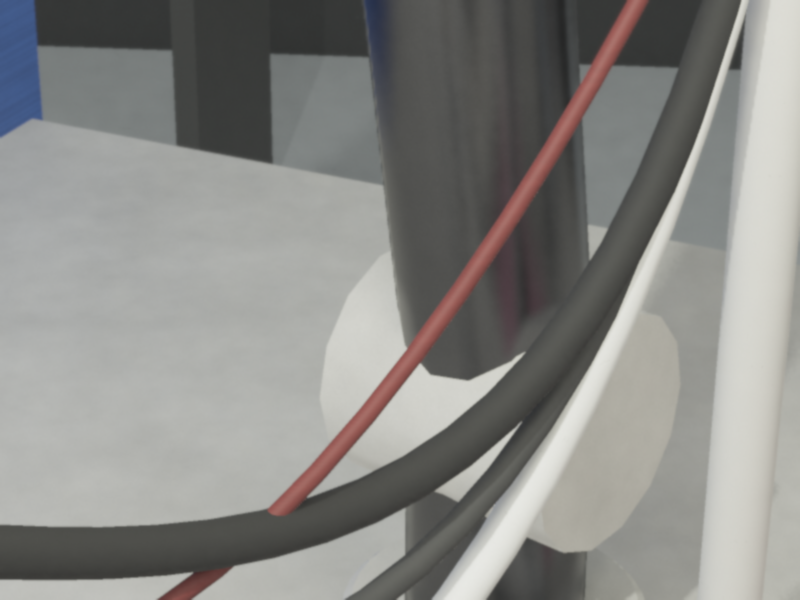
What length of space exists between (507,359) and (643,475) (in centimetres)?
9.1

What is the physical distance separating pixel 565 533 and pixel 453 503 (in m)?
0.047

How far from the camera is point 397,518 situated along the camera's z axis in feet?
3.218

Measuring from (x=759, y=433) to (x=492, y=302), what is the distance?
12.6 cm

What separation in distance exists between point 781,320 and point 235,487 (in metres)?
0.413

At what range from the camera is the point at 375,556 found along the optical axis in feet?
2.921

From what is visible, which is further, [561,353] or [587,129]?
[587,129]

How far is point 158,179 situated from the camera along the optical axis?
1325mm

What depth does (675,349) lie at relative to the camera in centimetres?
81.2

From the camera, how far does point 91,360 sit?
3.658ft

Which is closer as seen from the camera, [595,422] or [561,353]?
[561,353]

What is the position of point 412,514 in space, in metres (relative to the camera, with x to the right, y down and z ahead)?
(0.005, 0.084, 0.831)

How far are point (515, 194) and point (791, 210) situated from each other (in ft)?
0.379

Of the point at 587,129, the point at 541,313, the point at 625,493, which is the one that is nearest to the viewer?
the point at 541,313

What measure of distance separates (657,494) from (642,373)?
216mm

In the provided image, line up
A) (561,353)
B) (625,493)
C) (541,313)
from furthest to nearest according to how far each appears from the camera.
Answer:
(625,493) > (541,313) > (561,353)

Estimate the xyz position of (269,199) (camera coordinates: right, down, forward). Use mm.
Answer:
(-80, -61, 1299)

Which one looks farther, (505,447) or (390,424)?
(390,424)

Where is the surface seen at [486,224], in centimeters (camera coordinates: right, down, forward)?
(3.0, -2.6, 73.5)

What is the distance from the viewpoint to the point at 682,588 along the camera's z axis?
0.932m

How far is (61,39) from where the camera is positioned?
3.792 meters

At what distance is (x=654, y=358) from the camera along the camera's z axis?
31.51 inches

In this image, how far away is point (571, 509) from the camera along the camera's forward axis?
2.568 feet
